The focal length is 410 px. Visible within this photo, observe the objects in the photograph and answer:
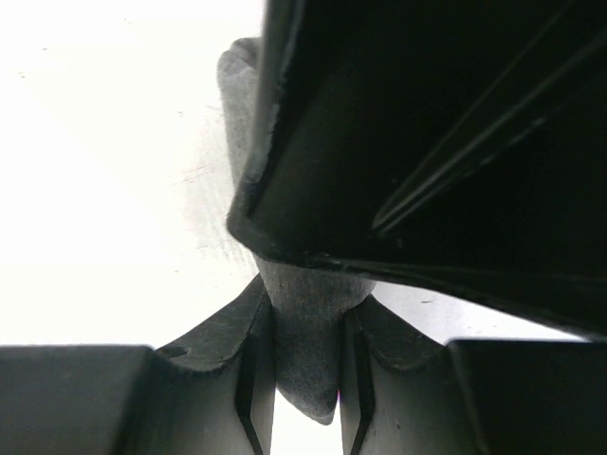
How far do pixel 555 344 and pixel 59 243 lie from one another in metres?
0.160

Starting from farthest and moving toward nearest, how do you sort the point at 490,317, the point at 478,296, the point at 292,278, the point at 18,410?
1. the point at 490,317
2. the point at 292,278
3. the point at 478,296
4. the point at 18,410

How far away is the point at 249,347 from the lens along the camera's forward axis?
82 millimetres

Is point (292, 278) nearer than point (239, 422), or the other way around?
point (239, 422)

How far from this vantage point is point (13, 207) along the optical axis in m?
0.143

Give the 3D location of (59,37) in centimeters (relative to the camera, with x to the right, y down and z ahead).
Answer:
(-6.8, -5.3, 11.6)

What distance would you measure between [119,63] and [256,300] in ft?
0.259

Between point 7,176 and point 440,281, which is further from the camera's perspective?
point 7,176

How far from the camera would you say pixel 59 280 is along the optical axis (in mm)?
158

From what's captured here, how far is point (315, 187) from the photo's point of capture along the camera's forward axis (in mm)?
66

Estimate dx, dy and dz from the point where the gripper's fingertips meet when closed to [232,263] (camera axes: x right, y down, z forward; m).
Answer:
(-0.027, -0.005, 0.005)

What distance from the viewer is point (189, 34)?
0.379 feet

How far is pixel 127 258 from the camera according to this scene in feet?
0.503

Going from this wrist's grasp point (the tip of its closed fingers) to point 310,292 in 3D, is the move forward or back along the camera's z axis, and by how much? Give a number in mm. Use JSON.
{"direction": "back", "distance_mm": 48}

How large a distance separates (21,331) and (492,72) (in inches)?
7.74

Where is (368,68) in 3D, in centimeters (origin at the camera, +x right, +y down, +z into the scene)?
(0.8, -1.9, 4.9)

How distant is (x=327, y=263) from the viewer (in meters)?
0.075

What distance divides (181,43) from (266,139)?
7.3cm

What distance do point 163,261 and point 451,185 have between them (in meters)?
0.124

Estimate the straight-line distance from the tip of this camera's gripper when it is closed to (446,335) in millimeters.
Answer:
69

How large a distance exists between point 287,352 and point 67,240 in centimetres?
9.4

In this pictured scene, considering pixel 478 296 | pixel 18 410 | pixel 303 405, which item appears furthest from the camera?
pixel 303 405

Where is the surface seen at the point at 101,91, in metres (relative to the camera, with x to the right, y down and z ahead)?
(-0.060, -0.041, 0.123)

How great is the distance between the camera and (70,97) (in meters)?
0.124

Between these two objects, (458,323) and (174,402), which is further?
(458,323)

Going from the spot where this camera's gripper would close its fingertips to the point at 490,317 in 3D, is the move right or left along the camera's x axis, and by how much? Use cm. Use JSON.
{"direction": "right", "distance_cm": 7.6}

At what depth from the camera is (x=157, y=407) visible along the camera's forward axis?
0.139ft
